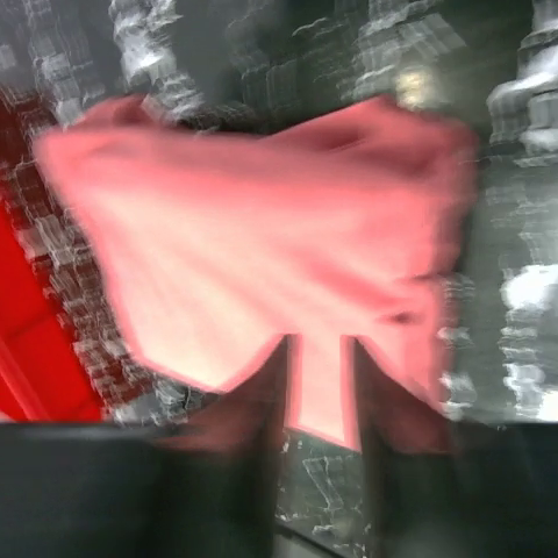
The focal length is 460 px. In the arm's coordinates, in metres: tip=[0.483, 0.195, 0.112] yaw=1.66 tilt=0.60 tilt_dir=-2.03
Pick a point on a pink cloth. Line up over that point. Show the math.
Pink cloth: pixel (314, 231)
Spot straight below the gripper: (393, 263)
Gap right in the image ≈ -0.037 m
Gap up in the image ≈ 0.007 m
Image right, in the arm's axes = (cos(yaw), sin(yaw)) = (cos(1.66), sin(1.66)) = (-0.089, 0.996)
Image up, in the arm's axes = (-sin(yaw), cos(yaw)) = (-0.996, -0.089)
Move = gap right × image right + gap up × image up = -0.037 × (-0.089, 0.996) + 0.007 × (-0.996, -0.089) = (-0.004, -0.037) m
New position = tip + move = (0.483, 0.195) + (-0.004, -0.037) = (0.479, 0.158) m
Length of the move = √((-0.004)² + (-0.037)²) = 0.037 m
Lined up already (within 0.02 m)? 0.037 ≥ 0.02, so no
